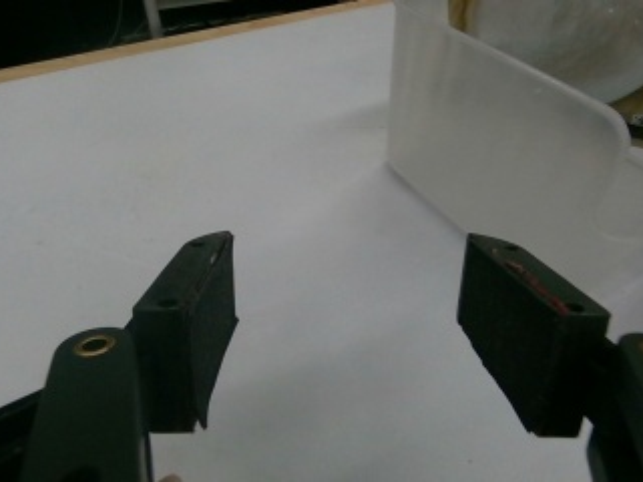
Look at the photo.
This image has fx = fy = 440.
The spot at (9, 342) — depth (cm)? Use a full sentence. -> Along the camera's viewing axis, the spot at (9, 342) is 17.4cm out.
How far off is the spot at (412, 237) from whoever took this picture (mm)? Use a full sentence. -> The estimated depth of the spot at (412, 237) from the camera is 225mm.
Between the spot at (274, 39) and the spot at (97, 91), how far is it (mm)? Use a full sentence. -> The estimated distance from the spot at (274, 39) to the spot at (97, 91) is 152mm.
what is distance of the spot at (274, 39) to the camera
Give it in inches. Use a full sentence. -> From the lens, the spot at (274, 39) is about 14.6in away.
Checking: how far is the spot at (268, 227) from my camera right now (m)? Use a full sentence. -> The spot at (268, 227) appears at a camera distance of 0.224m.
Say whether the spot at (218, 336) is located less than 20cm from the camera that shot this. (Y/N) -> Y
